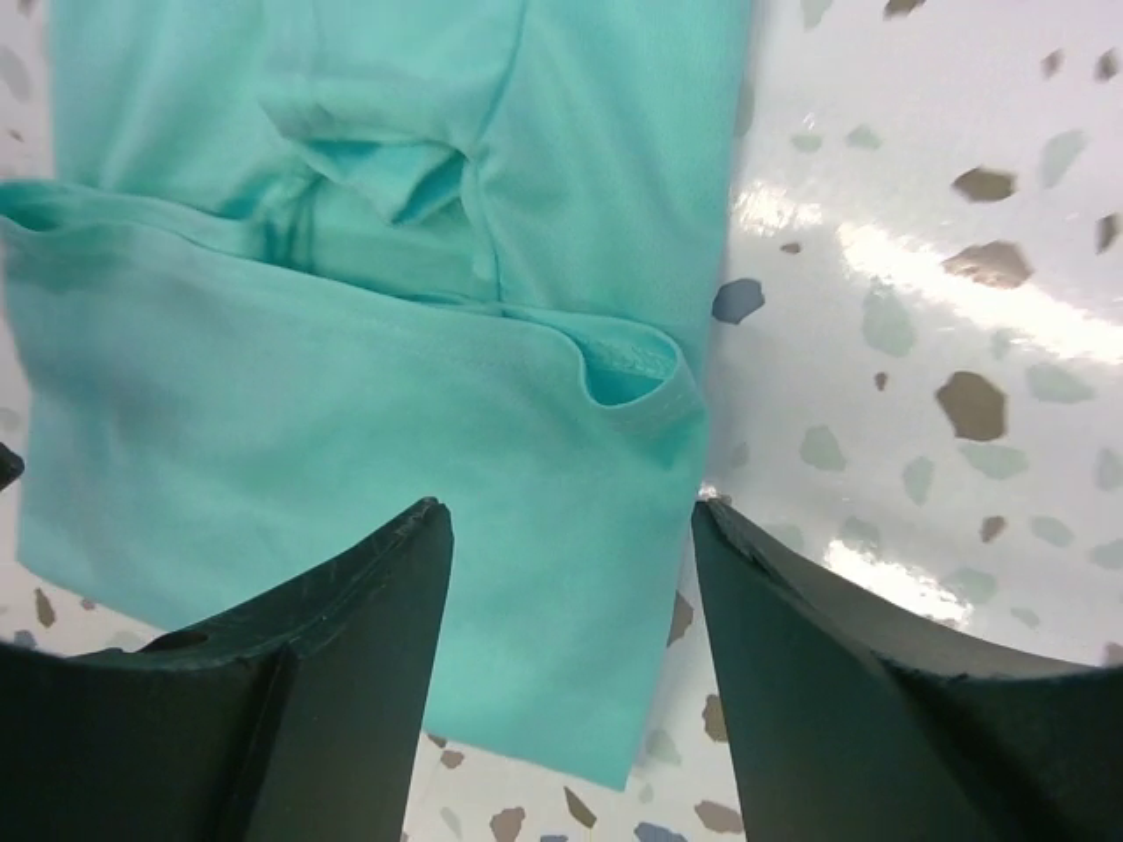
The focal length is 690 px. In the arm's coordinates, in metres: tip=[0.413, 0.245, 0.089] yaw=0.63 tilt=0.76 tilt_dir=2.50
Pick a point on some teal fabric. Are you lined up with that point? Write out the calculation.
Teal fabric: at (360, 258)
Where the gripper would land, going straight down: (630, 457)
Error right in the image ≈ -0.093 m
Error up in the image ≈ 0.063 m
Image right, in the arm's axes = (cos(yaw), sin(yaw)) = (cos(0.63), sin(0.63)) = (0.808, 0.589)
Image up, in the arm's axes = (-sin(yaw), cos(yaw)) = (-0.589, 0.808)
Move = error right × image right + error up × image up = -0.093 × (0.808, 0.589) + 0.063 × (-0.589, 0.808) = (-0.112, -0.004) m
Goal = tip + move = (0.413, 0.245) + (-0.112, -0.004) = (0.301, 0.241) m
Distance to move = √((-0.112)² + (-0.004)²) = 0.112 m
Lined up (within 0.02 m)? 0.112 ≥ 0.02, so no
